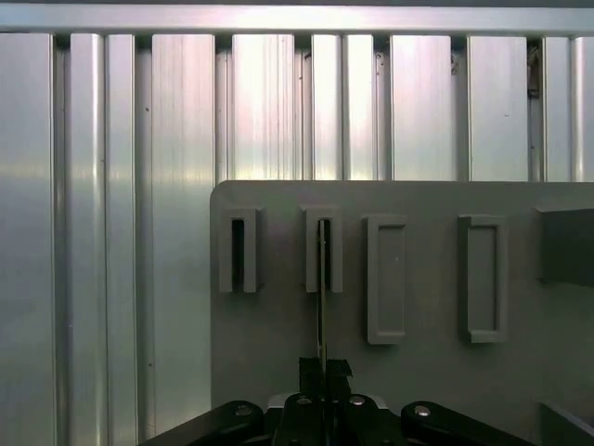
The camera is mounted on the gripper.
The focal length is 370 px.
Find out if the point at (262, 366) is farther than 5 inches from the camera
Reply YES or NO. -> YES
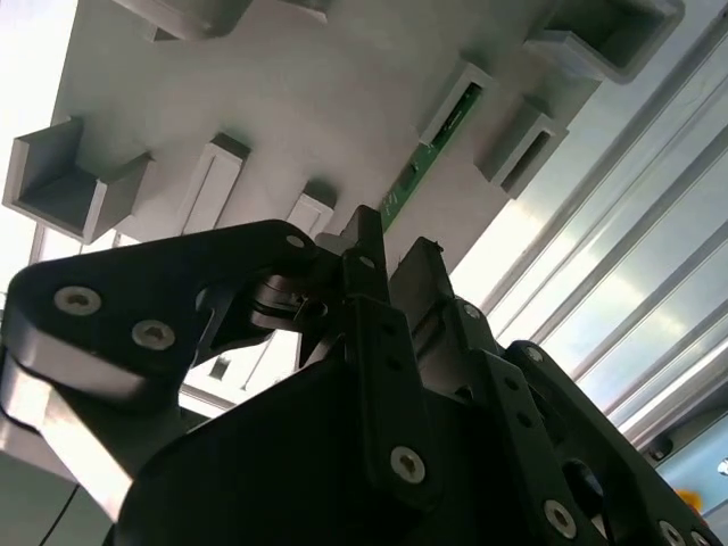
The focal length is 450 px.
Find out if the point at (100, 171) is farther than 3.5 inches from the camera
Reply YES or NO. -> YES
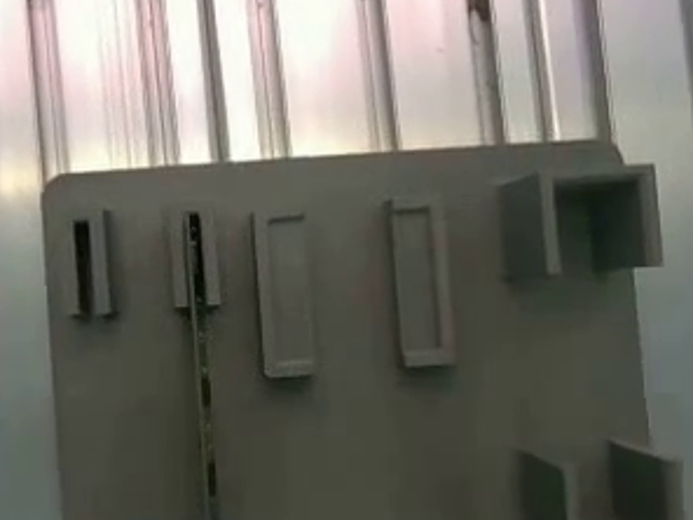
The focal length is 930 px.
Find out if the point at (556, 436) is farther than 20 inches from the camera
Reply YES or NO. -> NO
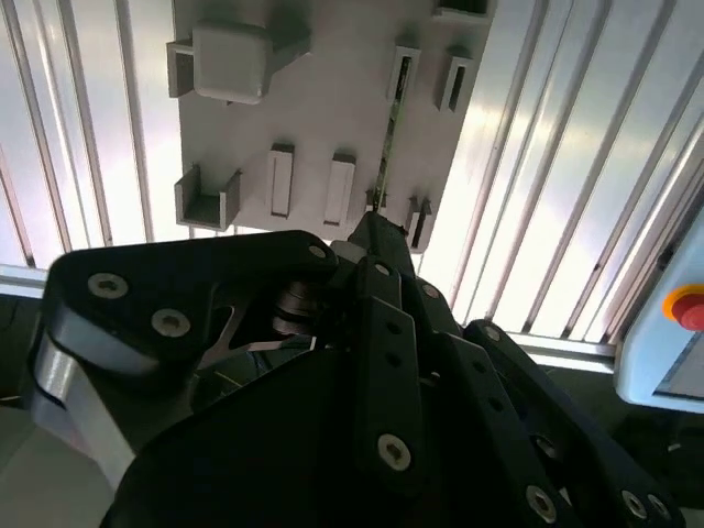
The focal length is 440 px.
Find out if the point at (351, 32) is farther than 7 inches from the camera
Reply YES or NO. -> YES
